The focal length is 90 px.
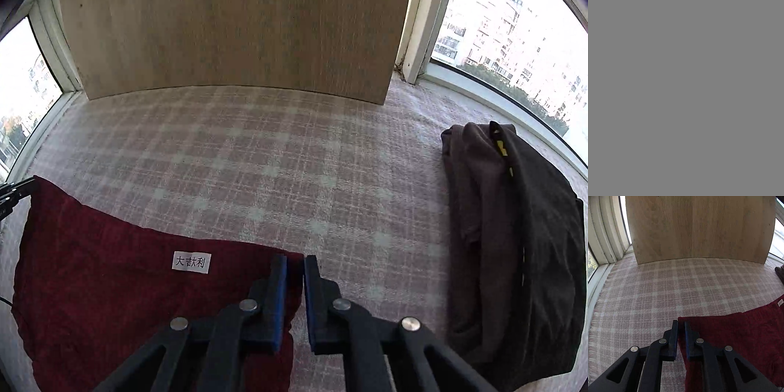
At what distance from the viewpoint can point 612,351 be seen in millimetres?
109

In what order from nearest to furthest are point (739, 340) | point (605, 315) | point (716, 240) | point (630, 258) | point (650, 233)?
point (739, 340)
point (605, 315)
point (650, 233)
point (716, 240)
point (630, 258)

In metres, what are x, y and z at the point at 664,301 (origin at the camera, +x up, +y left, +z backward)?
(-0.015, 0.043, -0.182)

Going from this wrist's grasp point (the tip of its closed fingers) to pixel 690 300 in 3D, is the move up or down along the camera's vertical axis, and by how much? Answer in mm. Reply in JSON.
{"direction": "up", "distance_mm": 28}

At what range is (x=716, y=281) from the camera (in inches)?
8.67

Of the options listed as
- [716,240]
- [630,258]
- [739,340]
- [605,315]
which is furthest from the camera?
[630,258]

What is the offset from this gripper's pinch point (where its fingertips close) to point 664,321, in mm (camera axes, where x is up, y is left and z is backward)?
(-8, 31, -29)

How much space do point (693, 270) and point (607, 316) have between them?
0.245m

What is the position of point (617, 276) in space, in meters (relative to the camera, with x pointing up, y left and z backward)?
(0.056, 0.212, -0.227)

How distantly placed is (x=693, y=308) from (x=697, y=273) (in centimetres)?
10.2

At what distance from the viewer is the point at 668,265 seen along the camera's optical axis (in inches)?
9.90

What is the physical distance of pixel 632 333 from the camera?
138 millimetres

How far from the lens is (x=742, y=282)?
0.743 ft

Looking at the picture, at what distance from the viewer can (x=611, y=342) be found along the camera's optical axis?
12.0 centimetres

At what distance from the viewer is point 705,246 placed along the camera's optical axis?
253mm

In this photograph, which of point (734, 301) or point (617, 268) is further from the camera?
point (617, 268)

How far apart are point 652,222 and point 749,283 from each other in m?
0.315

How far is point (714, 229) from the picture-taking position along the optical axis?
213 millimetres

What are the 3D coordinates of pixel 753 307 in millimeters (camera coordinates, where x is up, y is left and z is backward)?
(-31, -166, -179)

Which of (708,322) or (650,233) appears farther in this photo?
(650,233)

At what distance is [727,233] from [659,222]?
201 millimetres

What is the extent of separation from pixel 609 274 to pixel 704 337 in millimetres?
338

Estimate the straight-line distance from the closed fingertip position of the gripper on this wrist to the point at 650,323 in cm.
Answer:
6.4

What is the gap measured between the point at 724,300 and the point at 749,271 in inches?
7.30

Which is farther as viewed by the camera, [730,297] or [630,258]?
[630,258]

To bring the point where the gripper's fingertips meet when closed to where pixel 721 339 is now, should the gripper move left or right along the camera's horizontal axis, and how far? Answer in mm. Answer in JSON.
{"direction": "right", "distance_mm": 63}

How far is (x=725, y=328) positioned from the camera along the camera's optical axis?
137 mm
